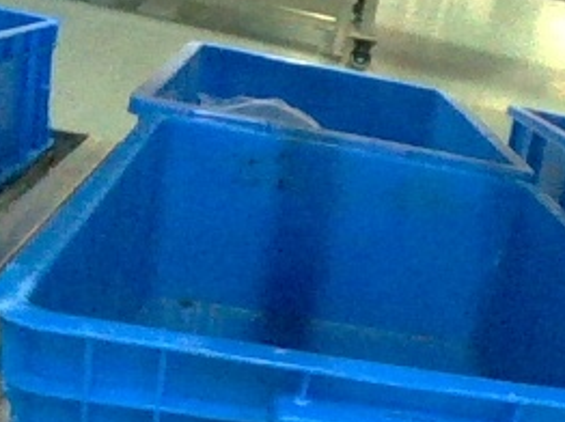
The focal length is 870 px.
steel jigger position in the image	No steel jigger in view
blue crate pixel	x=369, y=405
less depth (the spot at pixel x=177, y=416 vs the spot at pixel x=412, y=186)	The spot at pixel x=177, y=416
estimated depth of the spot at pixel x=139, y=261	25.9 inches
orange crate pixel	Not in frame
